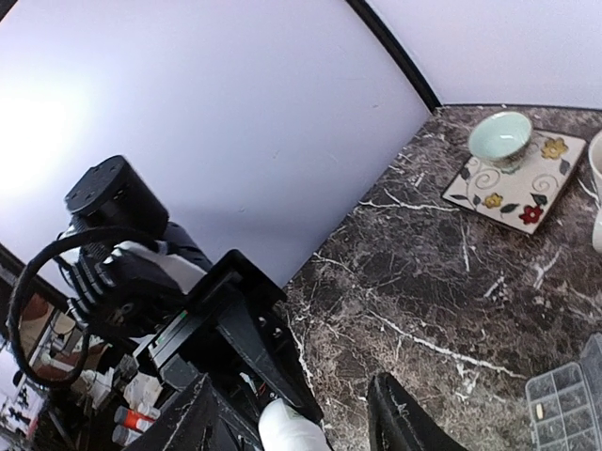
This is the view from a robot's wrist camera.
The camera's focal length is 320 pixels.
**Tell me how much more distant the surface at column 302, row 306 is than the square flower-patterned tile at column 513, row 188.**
222 mm.

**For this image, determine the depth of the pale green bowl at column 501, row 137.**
464 mm.

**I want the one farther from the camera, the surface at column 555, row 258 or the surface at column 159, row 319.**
The surface at column 555, row 258.

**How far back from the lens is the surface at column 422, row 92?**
779 mm.

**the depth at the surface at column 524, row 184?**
417 mm.

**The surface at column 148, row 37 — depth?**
552 mm.

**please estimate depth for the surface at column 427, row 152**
680 mm.

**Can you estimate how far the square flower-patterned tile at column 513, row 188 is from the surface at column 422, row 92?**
462 mm.

